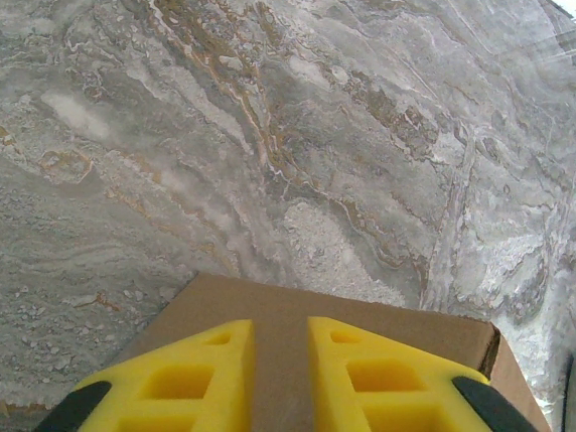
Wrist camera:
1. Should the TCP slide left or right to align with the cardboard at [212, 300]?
Left
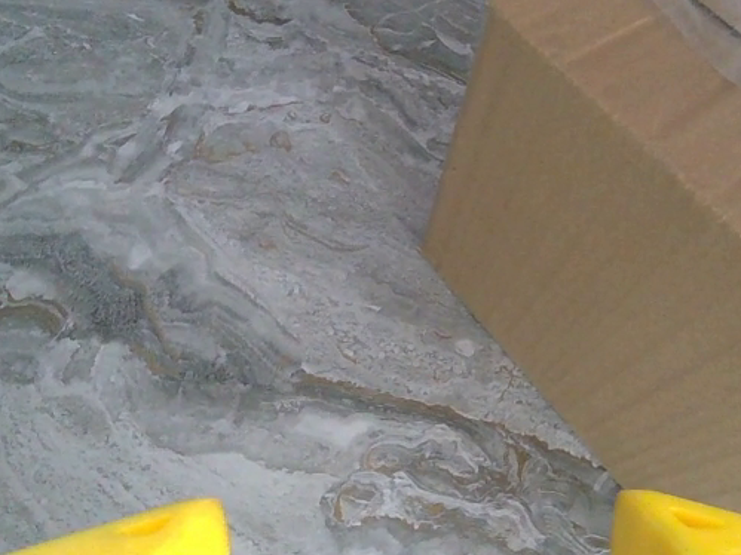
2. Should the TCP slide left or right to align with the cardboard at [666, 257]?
Right
